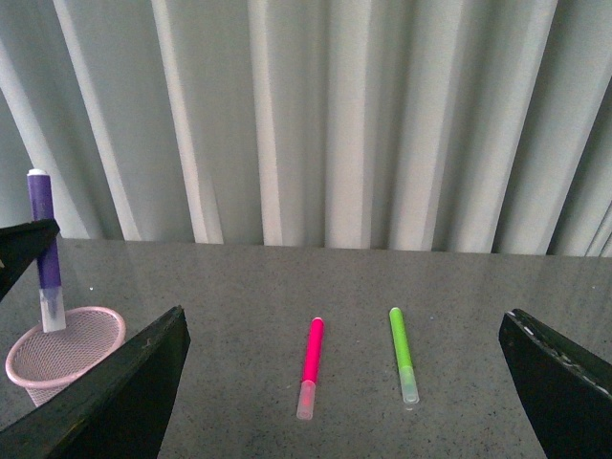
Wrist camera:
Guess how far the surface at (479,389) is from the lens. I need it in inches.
15.6 inches

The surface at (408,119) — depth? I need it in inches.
22.1 inches

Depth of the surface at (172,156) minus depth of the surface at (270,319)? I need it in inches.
5.8 inches

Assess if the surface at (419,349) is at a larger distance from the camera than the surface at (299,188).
no

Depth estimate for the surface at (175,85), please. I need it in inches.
20.4 inches

